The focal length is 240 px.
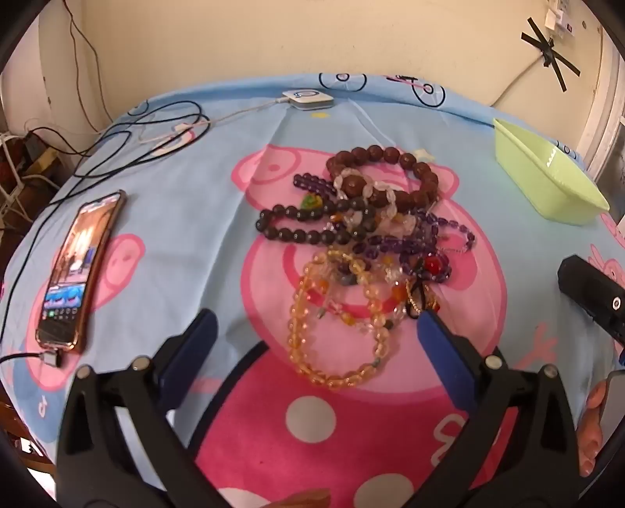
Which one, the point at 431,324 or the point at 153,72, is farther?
the point at 153,72

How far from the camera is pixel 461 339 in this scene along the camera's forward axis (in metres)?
0.08

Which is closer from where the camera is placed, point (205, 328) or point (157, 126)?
point (205, 328)

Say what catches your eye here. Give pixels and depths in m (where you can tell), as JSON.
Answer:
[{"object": "green basin", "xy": [547, 184]}, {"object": "yellow bead bracelet", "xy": [332, 332]}, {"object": "phone", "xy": [78, 270]}, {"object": "blue cartoon-print cloth", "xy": [195, 219], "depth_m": 0.166}]

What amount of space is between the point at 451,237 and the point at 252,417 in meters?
0.17

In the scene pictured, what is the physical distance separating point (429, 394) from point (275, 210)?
5.82 inches

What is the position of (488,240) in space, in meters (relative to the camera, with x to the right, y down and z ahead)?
(0.136, -0.007, 0.154)

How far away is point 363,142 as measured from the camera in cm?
23.8

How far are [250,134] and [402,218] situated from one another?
0.20m

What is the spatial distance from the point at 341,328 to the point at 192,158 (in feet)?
0.76

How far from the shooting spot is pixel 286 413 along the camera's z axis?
0.299ft

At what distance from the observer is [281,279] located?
5.33 inches

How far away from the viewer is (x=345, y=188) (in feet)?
0.54

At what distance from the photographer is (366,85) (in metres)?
0.33

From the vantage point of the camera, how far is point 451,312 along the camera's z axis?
0.392ft

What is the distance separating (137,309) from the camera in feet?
0.39

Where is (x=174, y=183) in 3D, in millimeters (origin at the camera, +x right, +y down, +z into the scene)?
(-134, -62, 197)

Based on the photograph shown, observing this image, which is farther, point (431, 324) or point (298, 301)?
point (298, 301)
